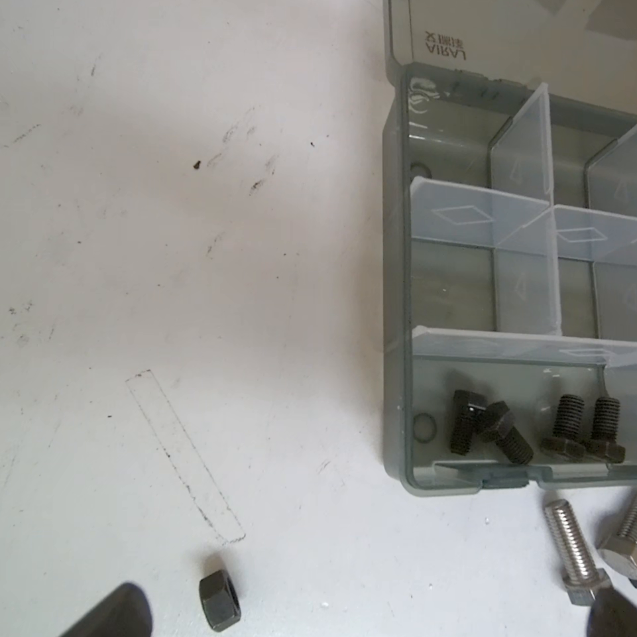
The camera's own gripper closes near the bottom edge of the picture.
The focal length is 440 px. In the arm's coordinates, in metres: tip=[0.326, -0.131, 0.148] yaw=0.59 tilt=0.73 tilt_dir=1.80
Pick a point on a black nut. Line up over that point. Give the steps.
Black nut: pixel (219, 602)
Where the gripper would land: (287, 525)
Gap right in the picture ≈ -0.031 m
Gap up in the picture ≈ -0.026 m
Picture right, in the arm's axes = (cos(yaw), sin(yaw)) = (cos(0.59), sin(0.59)) = (0.831, 0.556)
Picture up, in the arm's axes = (-sin(yaw), cos(yaw)) = (-0.556, 0.831)
Move = gap right × picture right + gap up × picture up = -0.031 × (0.831, 0.556) + (-0.026) × (-0.556, 0.831) = (-0.011, -0.039) m
Target = tip + move = (0.326, -0.131) + (-0.011, -0.039) = (0.315, -0.170) m
Length of the move = √((-0.011)² + (-0.039)²) = 0.041 m
Lined up before the move (within 0.02 m)? 0.041 ≥ 0.02, so no
